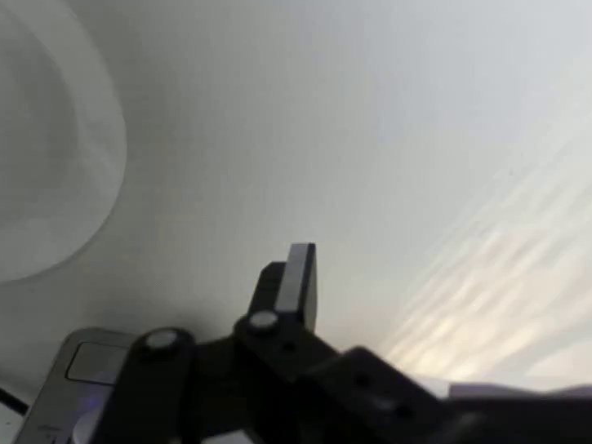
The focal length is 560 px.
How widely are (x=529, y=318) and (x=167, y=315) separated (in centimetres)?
22.9

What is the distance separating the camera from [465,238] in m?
0.321

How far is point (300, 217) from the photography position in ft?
1.027

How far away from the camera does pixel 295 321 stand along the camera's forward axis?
11.7 centimetres

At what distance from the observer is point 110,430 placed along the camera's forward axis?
89 millimetres

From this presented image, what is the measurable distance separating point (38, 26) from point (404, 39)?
0.164 meters

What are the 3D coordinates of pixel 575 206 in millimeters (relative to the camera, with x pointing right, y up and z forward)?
(162, 9, 309)

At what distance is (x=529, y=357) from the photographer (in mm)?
374

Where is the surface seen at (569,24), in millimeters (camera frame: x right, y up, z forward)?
(133, 96, 254)

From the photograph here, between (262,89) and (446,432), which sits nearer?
(446,432)

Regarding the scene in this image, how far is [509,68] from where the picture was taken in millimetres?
266

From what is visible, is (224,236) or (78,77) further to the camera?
(224,236)

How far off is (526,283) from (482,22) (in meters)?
0.168

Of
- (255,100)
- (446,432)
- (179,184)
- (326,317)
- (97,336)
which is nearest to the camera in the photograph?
(446,432)

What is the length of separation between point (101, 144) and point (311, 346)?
8.11 inches

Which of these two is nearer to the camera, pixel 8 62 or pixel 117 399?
pixel 117 399

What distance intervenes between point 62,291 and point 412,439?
30.2 cm

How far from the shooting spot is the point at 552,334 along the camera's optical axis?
0.363m

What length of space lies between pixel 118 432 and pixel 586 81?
27.2 cm

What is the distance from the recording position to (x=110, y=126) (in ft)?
0.896

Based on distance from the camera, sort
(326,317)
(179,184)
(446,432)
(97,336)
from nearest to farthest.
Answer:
(446,432), (179,184), (97,336), (326,317)

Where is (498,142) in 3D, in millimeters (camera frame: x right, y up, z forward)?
(108, 43, 288)

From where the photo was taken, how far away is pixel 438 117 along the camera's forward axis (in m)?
0.280
